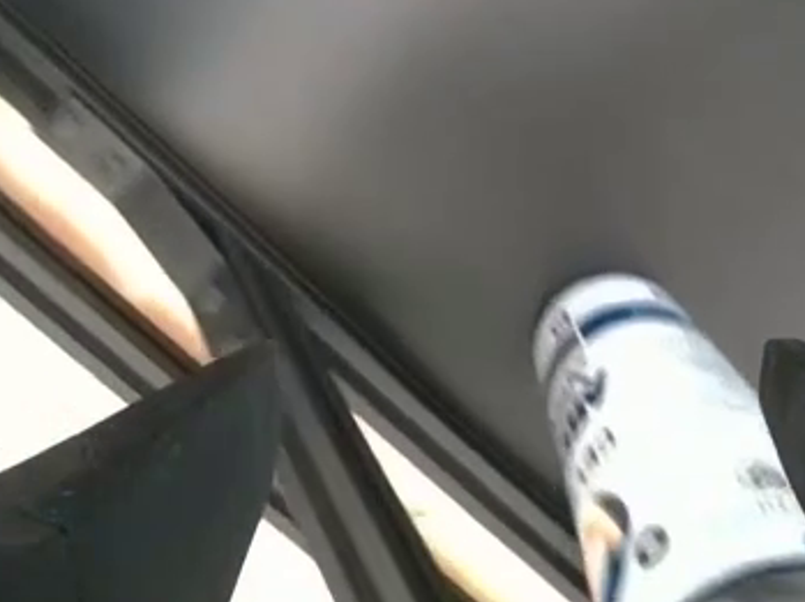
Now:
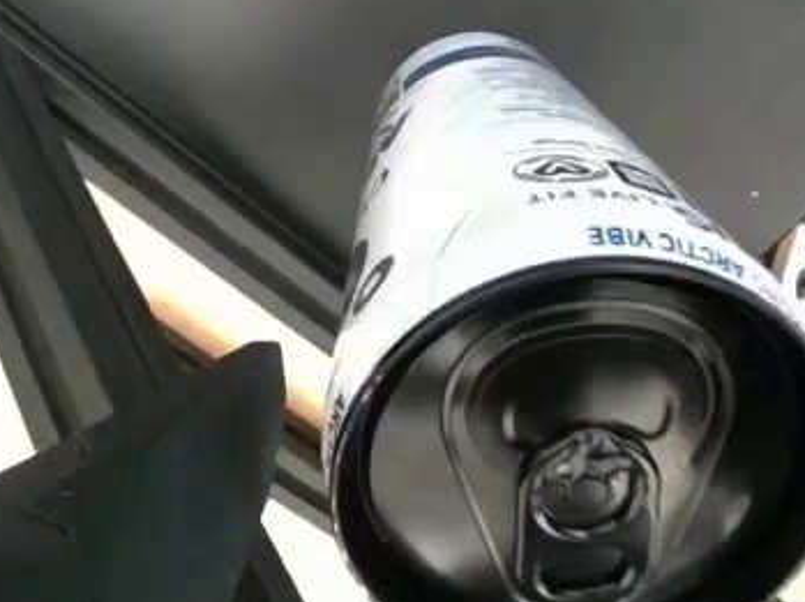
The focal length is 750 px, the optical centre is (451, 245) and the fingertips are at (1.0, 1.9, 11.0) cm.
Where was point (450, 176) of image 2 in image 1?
[690, 467]
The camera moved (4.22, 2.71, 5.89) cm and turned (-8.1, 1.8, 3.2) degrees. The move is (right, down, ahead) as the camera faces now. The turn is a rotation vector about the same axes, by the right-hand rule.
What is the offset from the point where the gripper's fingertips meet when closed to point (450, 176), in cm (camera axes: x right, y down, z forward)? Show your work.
In image 1: (690, 467)
Lens distortion: small
Without the rotation = (690, 467) rotated by (8.1, -1.8, -3.2) degrees = (666, 342)
Disparity in x = 666 − 450 = 216 px
Pixels from centre = 666 − 451 = 215 px
Depth = (focal length × move right − pixels from centre × move ahead) / disparity = (750 × 4.22 − 215 × 5.89) / 216 = (3165 − 1266.35) / 216 = 1898.65 / 216 = 8.8 cm
Right of the camera = (x − centre x) × depth / focal length = (450 − 451) × 8.8 / 750 = 0.0 cm
Down from the camera = (y − centre y) × depth / focal length = (176 − 245) × 8.8 / 750 = -0.8 cm
Offset = (right, down, depth) − fingertips = (0.0, -0.8, 8.8) − (1.0, 1.9, 11.0) = (-1.0, -2.7, -2.2) cm
Between the fingers? no
